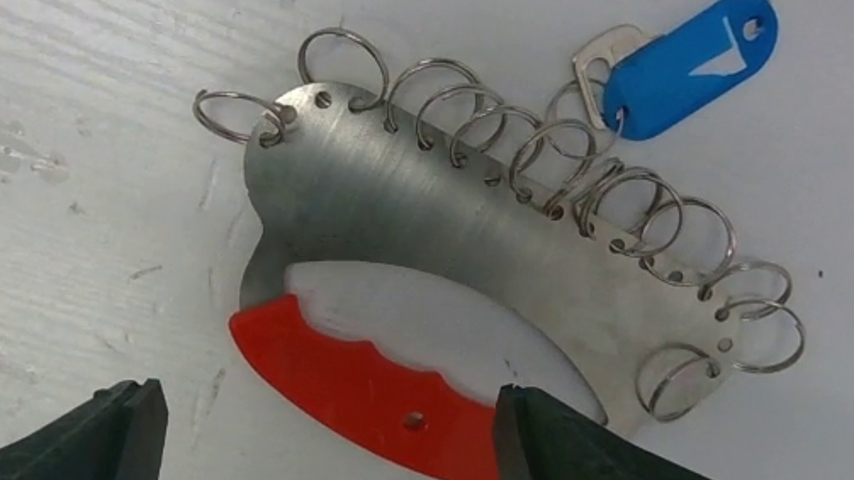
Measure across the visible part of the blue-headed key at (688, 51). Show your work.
Physical span ≈ 4.7 cm
Opposite edges: (603, 99), (769, 7)
Span in pixels = √((769 - 603)² + (99 - 7)²) = 190 px
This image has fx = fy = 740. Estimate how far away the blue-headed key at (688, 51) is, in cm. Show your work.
Depth = focal length · physical span / span in pixels = 740 · 4.7 / 190 = 18.3 cm
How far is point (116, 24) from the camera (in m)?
0.182
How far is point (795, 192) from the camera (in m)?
0.204
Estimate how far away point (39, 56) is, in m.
0.183
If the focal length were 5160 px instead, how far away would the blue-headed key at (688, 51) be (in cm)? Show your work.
Depth = focal length · physical span / span in pixels = 5160 · 4.7 / 190 = 127.6 cm
